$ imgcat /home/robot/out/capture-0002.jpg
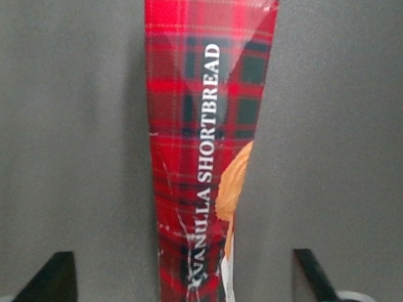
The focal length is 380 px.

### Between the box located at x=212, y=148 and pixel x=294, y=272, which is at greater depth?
Pixel x=294, y=272

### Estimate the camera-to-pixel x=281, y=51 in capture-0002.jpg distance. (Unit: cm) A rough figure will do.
21 cm

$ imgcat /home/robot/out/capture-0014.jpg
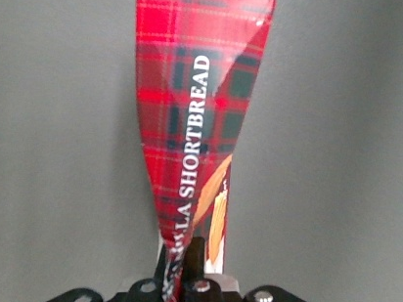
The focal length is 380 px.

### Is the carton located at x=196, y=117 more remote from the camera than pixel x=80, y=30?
No

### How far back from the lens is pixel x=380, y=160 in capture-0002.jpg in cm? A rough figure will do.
23 cm

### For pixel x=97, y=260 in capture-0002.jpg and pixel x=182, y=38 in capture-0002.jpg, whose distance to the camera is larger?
Pixel x=97, y=260 in capture-0002.jpg

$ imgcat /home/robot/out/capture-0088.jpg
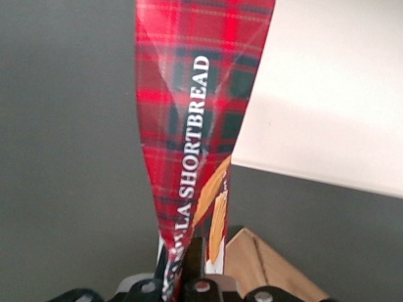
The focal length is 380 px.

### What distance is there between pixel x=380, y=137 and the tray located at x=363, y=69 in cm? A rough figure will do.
9 cm

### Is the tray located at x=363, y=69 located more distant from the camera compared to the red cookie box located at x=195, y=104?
Yes

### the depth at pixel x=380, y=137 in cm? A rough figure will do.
50 cm

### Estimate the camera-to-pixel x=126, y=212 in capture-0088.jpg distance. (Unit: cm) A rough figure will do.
53 cm

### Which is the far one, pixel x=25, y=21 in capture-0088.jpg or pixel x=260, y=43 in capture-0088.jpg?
Pixel x=25, y=21 in capture-0088.jpg

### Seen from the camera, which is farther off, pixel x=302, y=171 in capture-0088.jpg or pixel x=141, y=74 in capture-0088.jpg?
Pixel x=302, y=171 in capture-0088.jpg

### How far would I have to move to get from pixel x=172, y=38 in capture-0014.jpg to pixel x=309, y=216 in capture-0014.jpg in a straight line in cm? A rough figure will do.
25 cm

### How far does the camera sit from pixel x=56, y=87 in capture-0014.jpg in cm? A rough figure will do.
29 cm

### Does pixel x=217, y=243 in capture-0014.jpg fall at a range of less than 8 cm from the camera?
No

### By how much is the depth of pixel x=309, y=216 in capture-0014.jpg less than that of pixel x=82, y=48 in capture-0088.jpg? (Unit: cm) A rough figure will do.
15 cm

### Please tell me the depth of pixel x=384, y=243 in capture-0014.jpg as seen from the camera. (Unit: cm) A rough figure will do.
33 cm

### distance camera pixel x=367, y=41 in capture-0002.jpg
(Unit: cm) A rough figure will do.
21 cm

